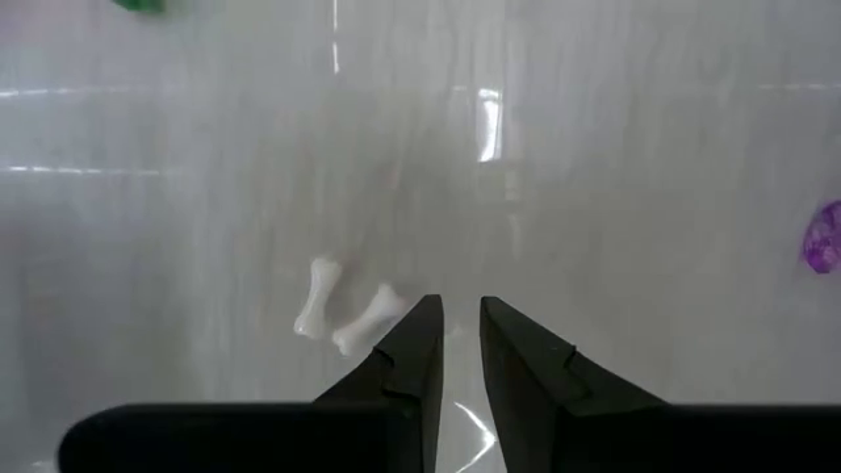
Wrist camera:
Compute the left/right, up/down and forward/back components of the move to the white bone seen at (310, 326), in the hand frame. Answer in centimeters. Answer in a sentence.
The white bone seen at (310, 326) is 4.6 cm left, 1.6 cm down and 1.9 cm forward.

